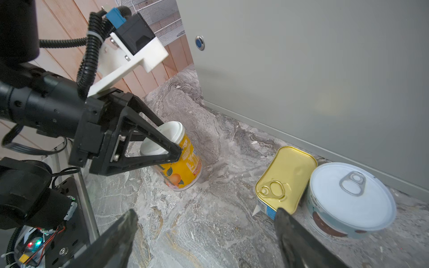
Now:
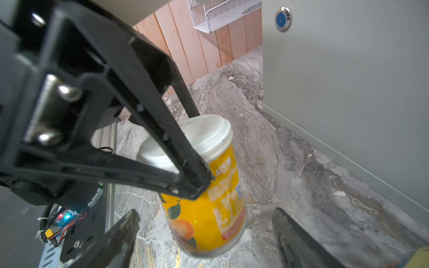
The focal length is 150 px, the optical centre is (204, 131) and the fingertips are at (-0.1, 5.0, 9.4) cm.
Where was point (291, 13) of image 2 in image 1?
[203, 40]
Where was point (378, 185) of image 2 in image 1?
[272, 132]
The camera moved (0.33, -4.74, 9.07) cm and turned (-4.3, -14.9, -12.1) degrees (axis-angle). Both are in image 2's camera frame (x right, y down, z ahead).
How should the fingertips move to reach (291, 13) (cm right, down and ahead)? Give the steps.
In image 1: (203, 40)
Lens distortion: small, but non-square pixels can throw off triangulation
Estimated depth ≈ 18.5 cm
Right of the camera ≈ 10.9 cm
Down from the camera ≈ -13.6 cm
Offset = (right, down, depth) - fingertips = (10.9, -13.6, 18.5) - (-0.1, 5.0, 9.4) = (11.0, -18.6, 9.1) cm
If I closed now, would that point be between the fingertips? no
